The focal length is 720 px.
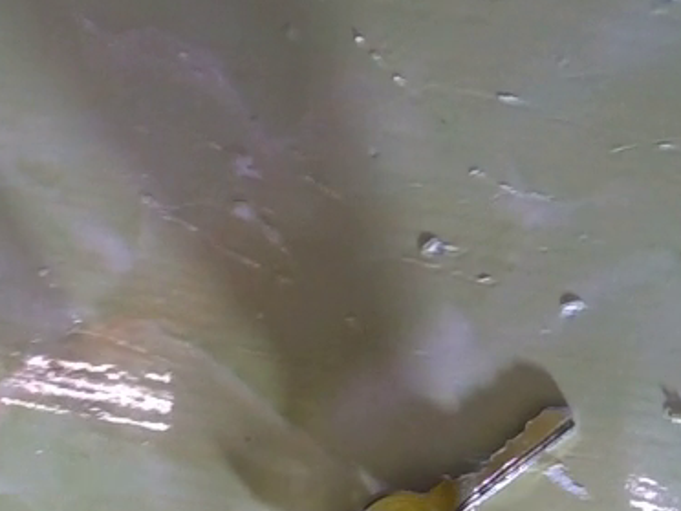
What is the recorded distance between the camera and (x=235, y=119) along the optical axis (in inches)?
3.62

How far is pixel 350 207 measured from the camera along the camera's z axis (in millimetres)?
92

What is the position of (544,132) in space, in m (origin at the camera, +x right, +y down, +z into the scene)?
(0.025, -0.015, 0.088)

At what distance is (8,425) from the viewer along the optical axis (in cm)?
10.1

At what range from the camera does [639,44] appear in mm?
85

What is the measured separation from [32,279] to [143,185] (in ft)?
0.070

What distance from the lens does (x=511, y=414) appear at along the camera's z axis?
92 mm

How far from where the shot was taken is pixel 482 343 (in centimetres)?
9.2

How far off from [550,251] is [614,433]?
0.082 ft

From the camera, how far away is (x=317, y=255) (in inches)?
3.65

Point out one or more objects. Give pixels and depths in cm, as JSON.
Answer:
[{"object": "key", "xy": [464, 497], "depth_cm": 9.4}]

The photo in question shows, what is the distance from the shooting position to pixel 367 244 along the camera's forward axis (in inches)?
3.62

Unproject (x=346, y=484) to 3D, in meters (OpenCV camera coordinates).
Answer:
(0.001, 0.031, 0.096)

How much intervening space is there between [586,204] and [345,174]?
30 millimetres

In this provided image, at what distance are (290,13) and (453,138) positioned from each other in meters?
0.025
